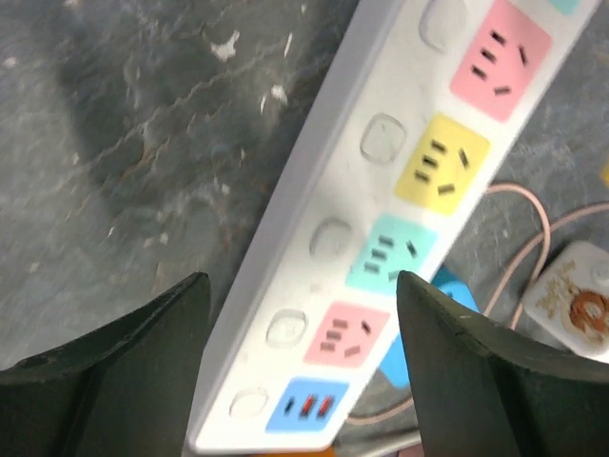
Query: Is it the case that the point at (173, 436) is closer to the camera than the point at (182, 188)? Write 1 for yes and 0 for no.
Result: 1
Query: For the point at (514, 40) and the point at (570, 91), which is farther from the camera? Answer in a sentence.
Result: The point at (570, 91), it's more distant.
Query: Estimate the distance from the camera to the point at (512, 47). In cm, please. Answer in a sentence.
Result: It's about 14.6 centimeters away.
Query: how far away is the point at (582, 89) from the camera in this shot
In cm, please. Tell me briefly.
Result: 20.8 centimeters from the camera.
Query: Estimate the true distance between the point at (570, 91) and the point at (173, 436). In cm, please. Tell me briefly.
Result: 23.1 centimeters
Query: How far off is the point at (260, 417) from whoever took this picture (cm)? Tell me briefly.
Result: Maybe 18.7 centimeters.
